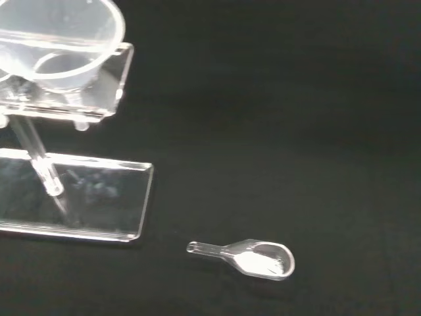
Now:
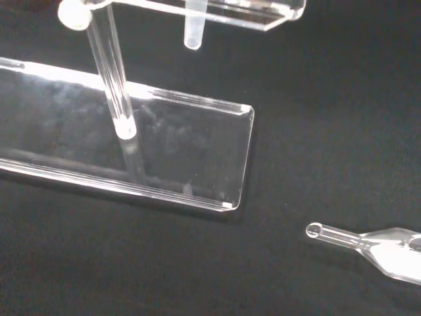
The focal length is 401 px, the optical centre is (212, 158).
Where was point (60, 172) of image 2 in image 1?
[5, 223]
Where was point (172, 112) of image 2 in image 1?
[91, 172]
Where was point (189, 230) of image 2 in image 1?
[102, 257]
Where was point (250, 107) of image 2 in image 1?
[150, 164]
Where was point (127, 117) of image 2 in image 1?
[53, 180]
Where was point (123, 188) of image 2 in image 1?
[53, 231]
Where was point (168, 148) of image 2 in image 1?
[88, 199]
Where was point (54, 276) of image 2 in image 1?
[1, 299]
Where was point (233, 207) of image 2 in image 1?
[134, 236]
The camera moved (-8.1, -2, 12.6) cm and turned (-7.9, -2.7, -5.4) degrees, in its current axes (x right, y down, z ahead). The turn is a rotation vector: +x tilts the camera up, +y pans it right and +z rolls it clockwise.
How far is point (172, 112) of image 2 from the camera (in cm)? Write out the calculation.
Match in image 1: (91, 172)
Lens distortion: small
Corrected for the turn = (91, 172) rotated by (7.9, 2.7, 5.4) degrees = (112, 106)
Parallax in x = 112 - 172 = -60 px
Pixels from centre = 112 - 212 = -100 px
Depth = (focal length * move right - pixels from centre * move ahead) / parallax = (401 * (-8.1) - (-100) * 12.6) / (-60) = (-3248.1 - (-1260)) / (-60) = -1988.1 / (-60) = 33.1 cm
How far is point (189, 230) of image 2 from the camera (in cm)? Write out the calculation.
Match in image 1: (102, 257)
Lens distortion: small
Corrected for the turn = (102, 257) rotated by (7.9, 2.7, 5.4) degrees = (118, 190)
Parallax in x = 118 - 189 = -71 px
Pixels from centre = 118 - 212 = -94 px
Depth = (focal length * move right - pixels from centre * move ahead) / parallax = (401 * (-8.1) - (-94) * 12.6) / (-71) = (-3248.1 - (-1184.4)) / (-71) = -2063.7 / (-71) = 29.1 cm
